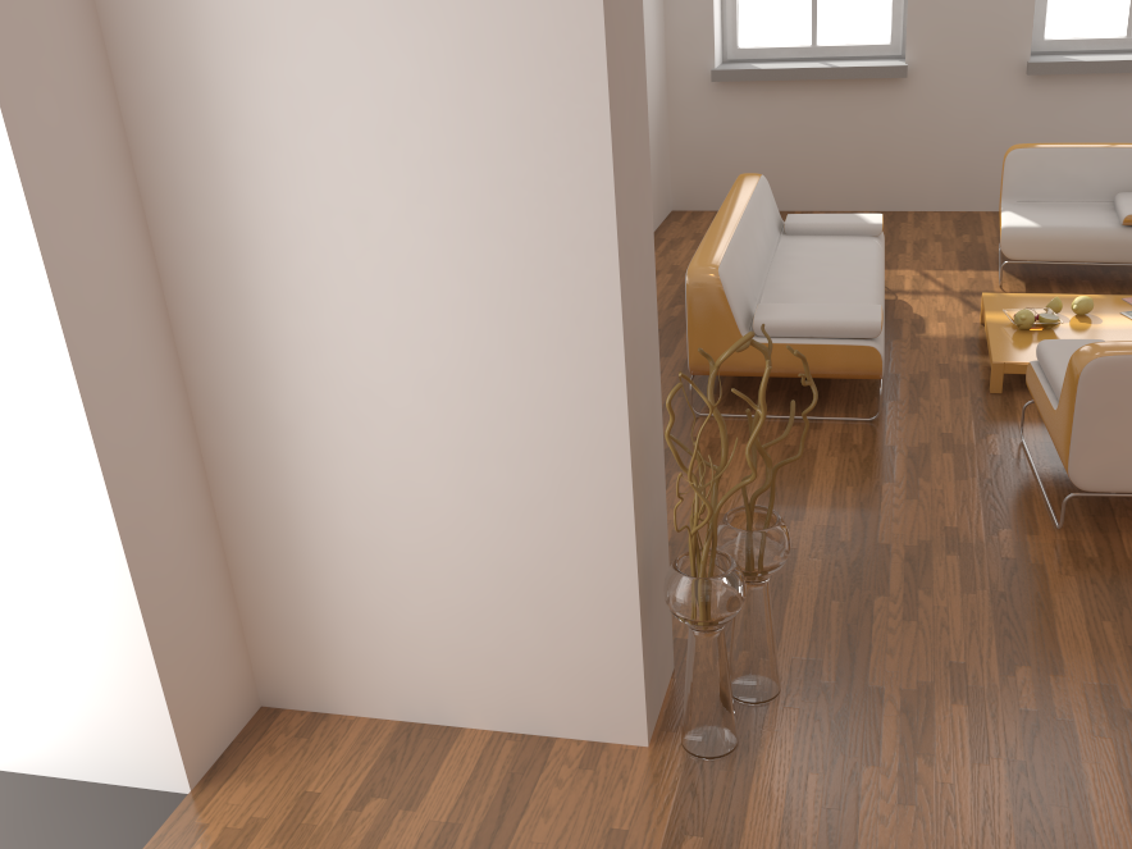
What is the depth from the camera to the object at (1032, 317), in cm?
532.5
